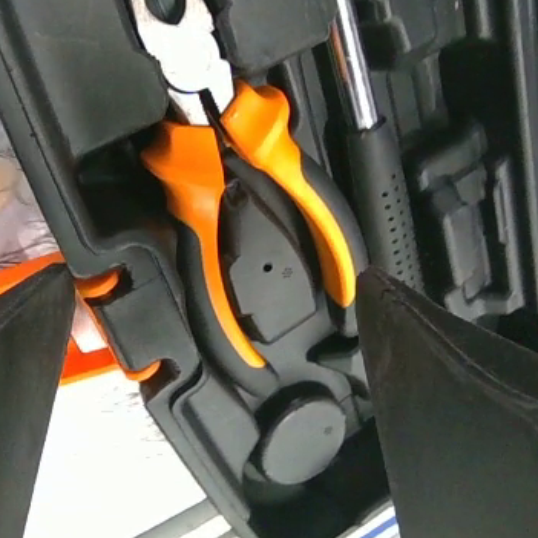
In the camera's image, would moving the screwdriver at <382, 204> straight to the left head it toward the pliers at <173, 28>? Yes
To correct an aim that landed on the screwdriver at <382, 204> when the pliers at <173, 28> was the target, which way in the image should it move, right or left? Left
